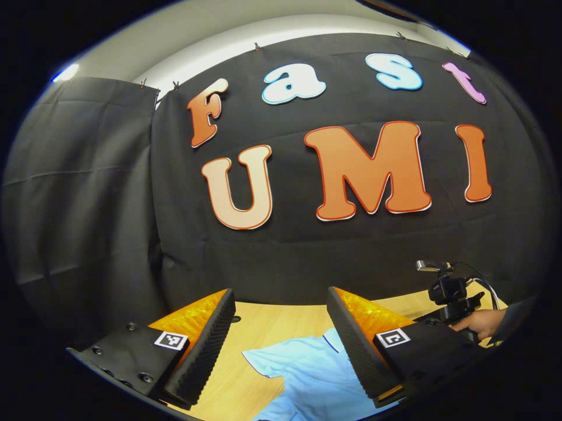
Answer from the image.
(1) Does the point at x=274, y=313 appear closer to the camera than the point at x=400, y=192 in this picture? Answer yes or no.
Solution: No
(2) Does the point at x=202, y=230 appear closer to the camera than the point at x=333, y=153 in this picture? Answer yes or no.
Solution: No
(3) The point at x=154, y=156 is how far from the camera? Measure in cm. No need to be exact. Write numbers in words.
Solution: Seventy centimetres
(4) Where along the depth axis is the point at x=158, y=167, counting from the camera? Measure in cm. No need to be exact. Write numbers in words.
Solution: Seventy centimetres
(5) How far is the point at x=239, y=243 from me, looking through this camera? Measure in cm. No need to be exact. Write numbers in words.
Solution: Seventy centimetres
(6) Not the pixel distance, the real one: how far is the point at x=154, y=156 from the point at x=239, y=243? Measure in cm. No need to be exact. Write numbers in words.
Solution: Sixty-one centimetres
(7) Find the real distance, not the image one, between the point at x=158, y=167 and the point at x=333, y=153. Measure in cm. No need to be exact. Write numbers in words.
Solution: Seventy-four centimetres
